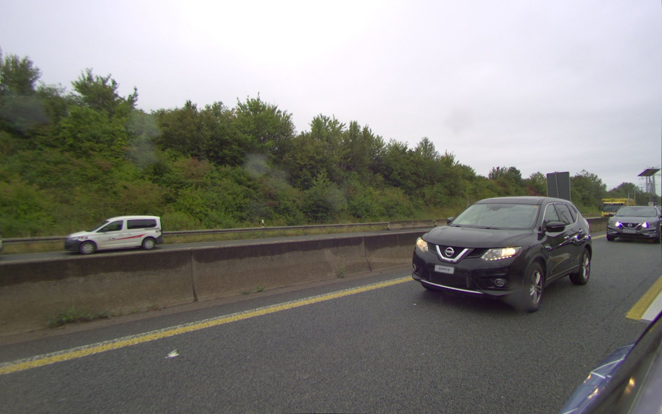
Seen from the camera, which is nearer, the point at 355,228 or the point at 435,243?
the point at 435,243

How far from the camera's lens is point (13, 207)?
67.1ft

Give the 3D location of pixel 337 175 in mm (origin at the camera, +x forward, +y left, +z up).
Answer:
(44330, -1443, 3482)

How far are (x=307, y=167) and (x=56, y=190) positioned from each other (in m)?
22.9

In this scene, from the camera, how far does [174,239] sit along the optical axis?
22546 mm

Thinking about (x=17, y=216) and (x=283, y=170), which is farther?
(x=283, y=170)

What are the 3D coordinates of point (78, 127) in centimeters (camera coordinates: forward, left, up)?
(2802, 2032, 594)

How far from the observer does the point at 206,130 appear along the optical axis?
107ft

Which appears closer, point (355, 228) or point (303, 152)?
point (355, 228)

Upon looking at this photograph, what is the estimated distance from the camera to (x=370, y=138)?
5102cm

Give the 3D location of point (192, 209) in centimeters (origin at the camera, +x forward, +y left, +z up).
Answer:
(2734, 1071, -47)

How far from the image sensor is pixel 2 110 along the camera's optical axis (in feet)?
84.0

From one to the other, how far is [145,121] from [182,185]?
25.7ft

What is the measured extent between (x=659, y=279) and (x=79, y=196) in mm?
30013

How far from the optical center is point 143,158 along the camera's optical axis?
28.1 meters

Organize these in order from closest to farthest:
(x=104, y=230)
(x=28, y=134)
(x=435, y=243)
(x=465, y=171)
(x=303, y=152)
(x=435, y=243) < (x=104, y=230) < (x=28, y=134) < (x=303, y=152) < (x=465, y=171)

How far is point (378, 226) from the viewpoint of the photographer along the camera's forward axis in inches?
1376

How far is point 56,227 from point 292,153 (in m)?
23.7

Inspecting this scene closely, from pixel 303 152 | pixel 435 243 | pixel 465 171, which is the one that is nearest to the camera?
pixel 435 243

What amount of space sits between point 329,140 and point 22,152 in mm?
32736

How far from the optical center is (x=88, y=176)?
2635cm

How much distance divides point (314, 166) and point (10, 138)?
28.2 meters

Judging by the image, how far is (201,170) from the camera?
1174 inches
